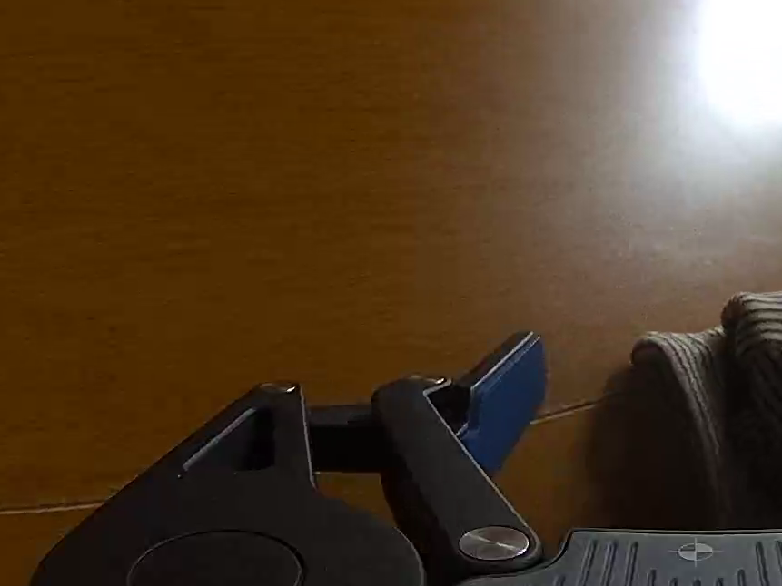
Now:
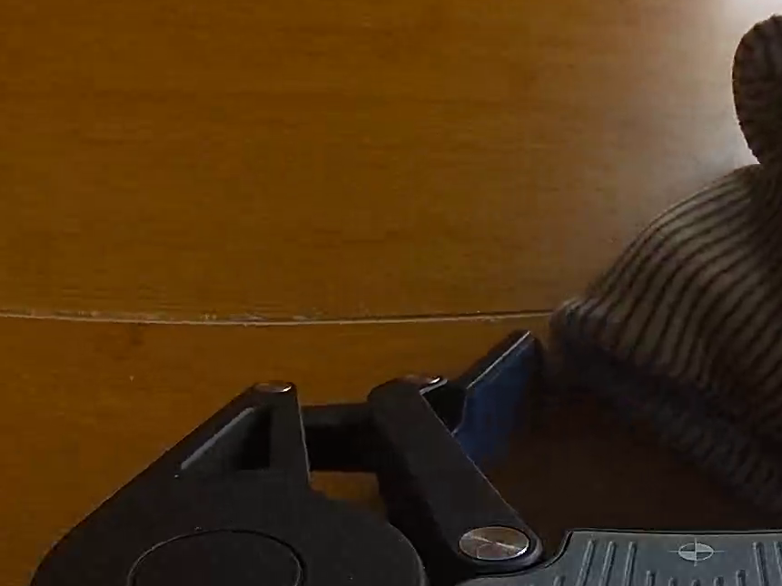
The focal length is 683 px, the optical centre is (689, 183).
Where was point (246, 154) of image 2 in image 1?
[377, 269]
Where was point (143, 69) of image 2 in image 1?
[219, 172]
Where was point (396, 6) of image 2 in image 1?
[445, 77]
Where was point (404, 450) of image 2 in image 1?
on the gripper
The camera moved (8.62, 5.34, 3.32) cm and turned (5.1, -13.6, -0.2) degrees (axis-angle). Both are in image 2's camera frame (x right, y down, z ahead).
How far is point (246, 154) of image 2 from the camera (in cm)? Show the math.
In image 1: (377, 269)
Lens distortion: too large to triangulate
Depth: about 17.6 cm
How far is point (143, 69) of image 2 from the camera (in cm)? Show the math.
In image 1: (219, 172)
Lens distortion: too large to triangulate
Depth: about 17.8 cm
